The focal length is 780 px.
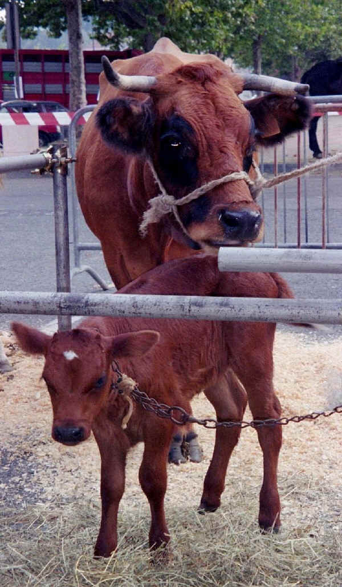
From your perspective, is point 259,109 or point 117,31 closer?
point 259,109

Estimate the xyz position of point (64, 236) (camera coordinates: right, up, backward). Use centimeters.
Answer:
(-53, 28, -387)

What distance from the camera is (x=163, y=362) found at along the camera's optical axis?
11.9 ft

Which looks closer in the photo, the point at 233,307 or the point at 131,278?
the point at 233,307

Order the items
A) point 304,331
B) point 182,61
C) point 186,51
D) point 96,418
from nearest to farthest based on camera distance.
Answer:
1. point 96,418
2. point 182,61
3. point 304,331
4. point 186,51

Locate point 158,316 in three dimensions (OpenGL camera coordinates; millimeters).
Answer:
(-38, -70, -2432)

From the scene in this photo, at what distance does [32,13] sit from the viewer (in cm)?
2628

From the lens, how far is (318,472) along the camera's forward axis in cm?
444

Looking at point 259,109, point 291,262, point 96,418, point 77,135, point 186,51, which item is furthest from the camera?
point 186,51

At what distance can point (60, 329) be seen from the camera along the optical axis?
4.05 metres

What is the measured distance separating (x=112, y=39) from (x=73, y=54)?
5833 millimetres

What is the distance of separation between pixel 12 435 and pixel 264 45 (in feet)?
114

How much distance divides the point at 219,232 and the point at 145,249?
1.43 metres

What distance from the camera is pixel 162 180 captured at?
14.1 ft

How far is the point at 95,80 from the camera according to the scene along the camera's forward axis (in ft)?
103

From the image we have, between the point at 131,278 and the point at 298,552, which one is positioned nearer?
the point at 298,552

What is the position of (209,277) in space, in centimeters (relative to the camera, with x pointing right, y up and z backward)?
(19, 8, -379)

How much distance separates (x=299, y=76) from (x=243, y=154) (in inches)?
1676

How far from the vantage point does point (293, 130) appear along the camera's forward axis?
477 centimetres

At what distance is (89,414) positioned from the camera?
305cm

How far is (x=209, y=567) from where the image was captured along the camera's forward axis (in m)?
3.55

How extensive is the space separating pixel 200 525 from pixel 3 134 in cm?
1434

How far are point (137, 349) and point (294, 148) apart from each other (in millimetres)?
22634
